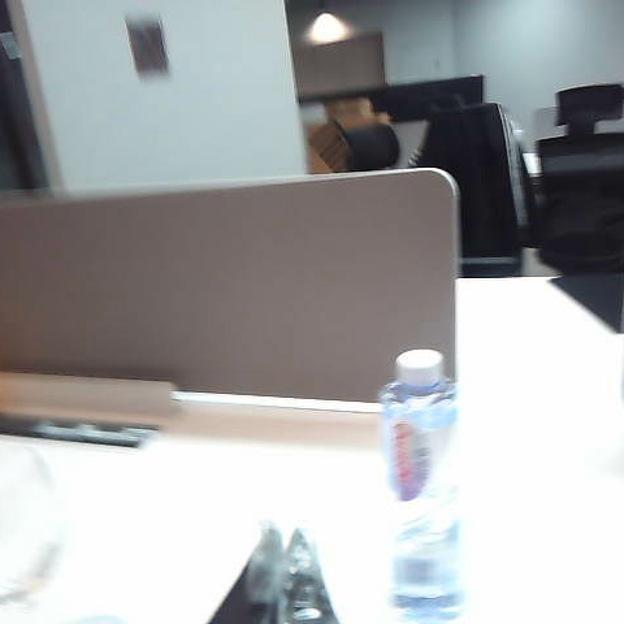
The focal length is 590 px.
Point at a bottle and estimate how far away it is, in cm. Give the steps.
Pixel: (420, 402)
Edges: (392, 487), (455, 485)
Apparent span = √((455 - 392)² + (487 - 485)²) = 63 px
Real span ≈ 5.2 cm
Distance from the camera = focal length × real span / apparent span = 590 × 5.2 / 63 = 48.7 cm
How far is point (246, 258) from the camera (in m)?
0.810
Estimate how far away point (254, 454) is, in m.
0.777
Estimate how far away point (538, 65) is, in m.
4.185
